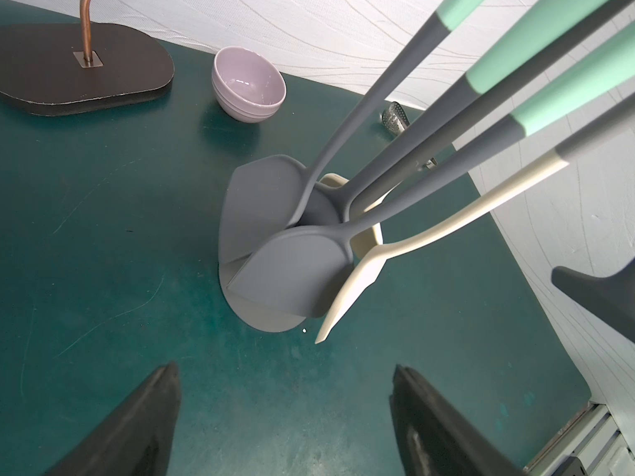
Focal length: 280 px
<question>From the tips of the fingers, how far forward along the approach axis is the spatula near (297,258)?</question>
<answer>Roughly 10.4 cm.</answer>
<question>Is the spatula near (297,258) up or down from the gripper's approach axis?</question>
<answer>Down.</answer>
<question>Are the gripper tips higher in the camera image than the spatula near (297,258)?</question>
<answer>No.</answer>
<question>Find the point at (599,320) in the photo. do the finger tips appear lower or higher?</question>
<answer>Lower.</answer>
